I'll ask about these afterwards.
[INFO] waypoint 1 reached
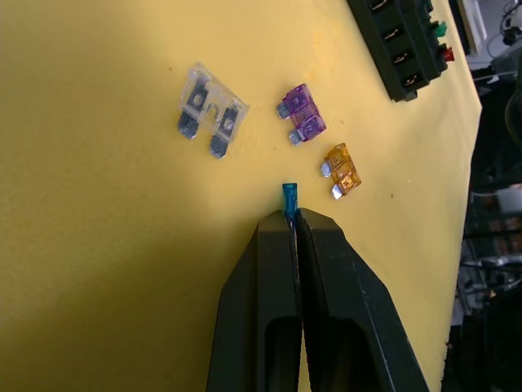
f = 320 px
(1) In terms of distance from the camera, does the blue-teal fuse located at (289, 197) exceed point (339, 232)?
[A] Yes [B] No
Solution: A
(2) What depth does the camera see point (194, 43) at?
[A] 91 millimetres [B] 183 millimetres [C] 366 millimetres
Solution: A
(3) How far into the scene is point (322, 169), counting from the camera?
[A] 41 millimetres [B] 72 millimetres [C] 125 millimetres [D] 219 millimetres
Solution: C
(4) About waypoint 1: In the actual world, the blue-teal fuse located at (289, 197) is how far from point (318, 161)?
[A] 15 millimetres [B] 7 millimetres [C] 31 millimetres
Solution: C
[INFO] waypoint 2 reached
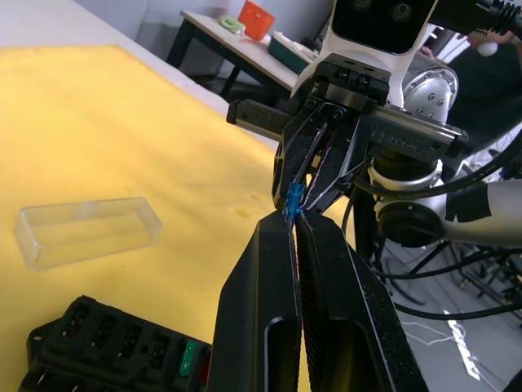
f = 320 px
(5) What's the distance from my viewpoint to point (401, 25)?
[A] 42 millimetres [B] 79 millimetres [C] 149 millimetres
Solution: C
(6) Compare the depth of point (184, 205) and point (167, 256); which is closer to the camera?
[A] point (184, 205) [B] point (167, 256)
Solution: B
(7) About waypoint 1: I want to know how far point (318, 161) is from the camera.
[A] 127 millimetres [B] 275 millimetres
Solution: A
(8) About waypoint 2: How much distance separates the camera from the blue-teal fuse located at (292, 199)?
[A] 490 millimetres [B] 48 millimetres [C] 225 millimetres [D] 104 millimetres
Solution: D
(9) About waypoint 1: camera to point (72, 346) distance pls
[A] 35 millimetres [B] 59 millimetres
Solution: B
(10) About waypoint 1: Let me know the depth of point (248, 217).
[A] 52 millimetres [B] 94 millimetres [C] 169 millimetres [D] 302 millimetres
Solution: B
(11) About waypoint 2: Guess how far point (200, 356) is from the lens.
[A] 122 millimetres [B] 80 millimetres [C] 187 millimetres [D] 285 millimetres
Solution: C
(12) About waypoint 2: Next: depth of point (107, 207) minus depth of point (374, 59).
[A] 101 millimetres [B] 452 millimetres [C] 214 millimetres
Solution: A
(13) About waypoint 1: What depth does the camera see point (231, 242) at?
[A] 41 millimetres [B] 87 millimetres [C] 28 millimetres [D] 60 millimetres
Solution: B
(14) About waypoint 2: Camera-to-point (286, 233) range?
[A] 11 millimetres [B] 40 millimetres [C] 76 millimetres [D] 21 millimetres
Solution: C
